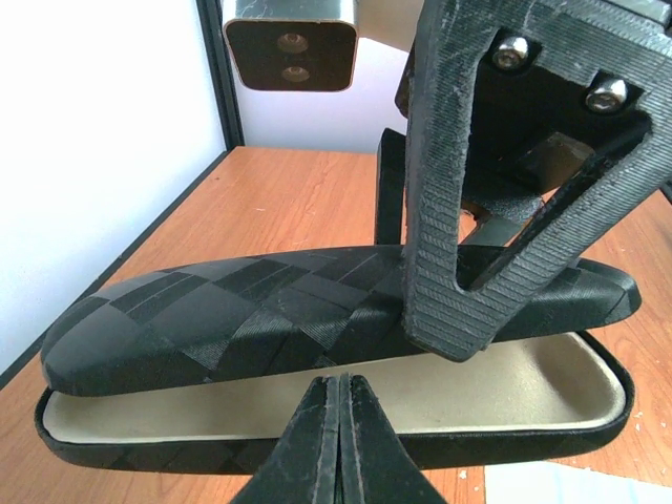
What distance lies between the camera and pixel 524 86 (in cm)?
8.7

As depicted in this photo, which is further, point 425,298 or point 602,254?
point 602,254

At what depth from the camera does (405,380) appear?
0.405ft

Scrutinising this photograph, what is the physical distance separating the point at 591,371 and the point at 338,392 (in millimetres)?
78

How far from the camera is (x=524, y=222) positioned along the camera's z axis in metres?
0.149

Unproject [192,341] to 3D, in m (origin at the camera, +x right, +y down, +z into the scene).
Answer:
(-0.031, 0.020, 0.091)

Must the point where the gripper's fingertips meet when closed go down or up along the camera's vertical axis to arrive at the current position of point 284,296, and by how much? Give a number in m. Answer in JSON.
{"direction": "up", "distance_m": 0.025}

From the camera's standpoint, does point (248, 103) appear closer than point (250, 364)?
No

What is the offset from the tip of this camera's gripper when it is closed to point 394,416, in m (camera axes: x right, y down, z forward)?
(0.016, 0.010, 0.018)

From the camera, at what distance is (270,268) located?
10.7 cm

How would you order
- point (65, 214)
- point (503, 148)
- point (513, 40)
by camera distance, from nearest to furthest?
1. point (513, 40)
2. point (503, 148)
3. point (65, 214)

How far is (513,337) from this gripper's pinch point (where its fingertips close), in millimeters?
44

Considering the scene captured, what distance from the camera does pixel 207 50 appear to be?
0.723m

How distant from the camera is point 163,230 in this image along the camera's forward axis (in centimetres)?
57.1

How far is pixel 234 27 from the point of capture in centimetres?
12.2

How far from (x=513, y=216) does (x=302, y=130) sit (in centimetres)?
69.8

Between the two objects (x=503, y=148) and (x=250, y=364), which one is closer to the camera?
(x=250, y=364)

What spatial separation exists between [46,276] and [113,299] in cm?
44.3

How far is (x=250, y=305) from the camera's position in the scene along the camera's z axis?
0.095m

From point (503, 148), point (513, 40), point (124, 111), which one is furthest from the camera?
point (124, 111)

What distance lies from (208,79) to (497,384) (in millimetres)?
762

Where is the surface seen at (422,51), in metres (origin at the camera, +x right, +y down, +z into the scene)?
(0.019, -0.042, 0.086)

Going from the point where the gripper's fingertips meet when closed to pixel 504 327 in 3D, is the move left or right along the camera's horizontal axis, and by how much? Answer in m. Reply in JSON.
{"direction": "right", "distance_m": 0.038}

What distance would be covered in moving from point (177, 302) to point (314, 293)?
33 mm

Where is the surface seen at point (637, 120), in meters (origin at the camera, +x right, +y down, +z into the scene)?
(0.062, -0.027, 0.083)

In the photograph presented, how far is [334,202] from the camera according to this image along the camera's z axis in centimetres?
60.9
